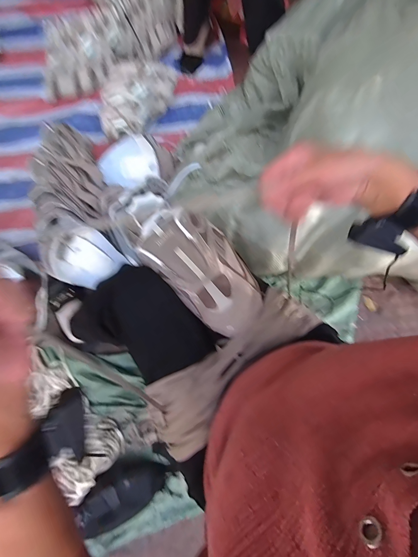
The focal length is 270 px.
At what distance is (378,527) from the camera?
14.9 cm

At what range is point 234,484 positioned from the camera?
0.729 ft

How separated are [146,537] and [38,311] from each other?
0.683m

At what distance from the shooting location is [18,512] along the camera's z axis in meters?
0.209

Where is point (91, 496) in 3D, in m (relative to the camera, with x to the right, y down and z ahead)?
(-0.287, 0.533, 0.652)

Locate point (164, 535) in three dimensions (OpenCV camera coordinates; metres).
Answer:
(-0.115, 0.662, 0.687)

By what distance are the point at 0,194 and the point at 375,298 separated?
1263mm

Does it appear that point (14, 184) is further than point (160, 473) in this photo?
Yes

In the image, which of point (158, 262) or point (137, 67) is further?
point (137, 67)

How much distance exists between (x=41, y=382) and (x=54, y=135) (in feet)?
2.303

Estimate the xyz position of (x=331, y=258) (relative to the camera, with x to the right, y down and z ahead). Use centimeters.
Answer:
(30.5, -5.0, 66.5)

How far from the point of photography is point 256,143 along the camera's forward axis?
0.775 m

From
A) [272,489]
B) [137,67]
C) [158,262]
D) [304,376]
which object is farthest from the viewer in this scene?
[137,67]

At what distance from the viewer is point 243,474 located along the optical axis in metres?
0.226

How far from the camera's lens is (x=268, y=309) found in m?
0.450

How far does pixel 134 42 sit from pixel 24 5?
20.66 inches

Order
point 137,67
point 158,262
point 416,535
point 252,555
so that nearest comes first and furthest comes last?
point 416,535 < point 252,555 < point 158,262 < point 137,67

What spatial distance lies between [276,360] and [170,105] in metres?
0.971

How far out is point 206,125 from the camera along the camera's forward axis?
0.915 metres

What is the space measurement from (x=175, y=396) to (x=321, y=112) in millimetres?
707

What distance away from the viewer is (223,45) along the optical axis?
0.999 metres

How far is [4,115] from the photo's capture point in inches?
36.75

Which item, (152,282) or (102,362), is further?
(102,362)
